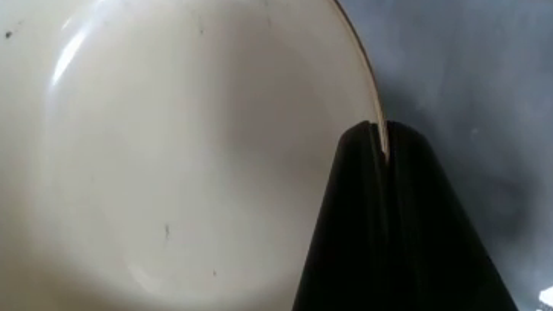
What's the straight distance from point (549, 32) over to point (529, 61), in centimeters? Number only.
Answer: 4.6
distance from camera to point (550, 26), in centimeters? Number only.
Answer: 63.1
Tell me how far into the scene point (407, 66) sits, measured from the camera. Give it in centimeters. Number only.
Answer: 72.2
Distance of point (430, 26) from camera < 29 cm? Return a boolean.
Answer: False
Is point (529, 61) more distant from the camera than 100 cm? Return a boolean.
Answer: False
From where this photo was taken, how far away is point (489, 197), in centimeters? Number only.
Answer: 69.6
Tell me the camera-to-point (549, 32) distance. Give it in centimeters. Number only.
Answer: 63.3
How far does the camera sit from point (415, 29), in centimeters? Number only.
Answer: 70.8
